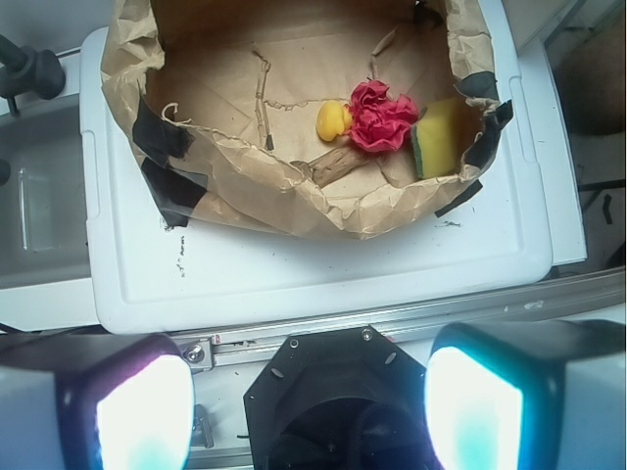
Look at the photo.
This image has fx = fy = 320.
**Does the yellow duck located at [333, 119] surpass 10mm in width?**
Yes.

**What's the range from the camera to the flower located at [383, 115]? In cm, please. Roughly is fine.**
26cm.

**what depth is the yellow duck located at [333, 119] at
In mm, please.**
271mm.

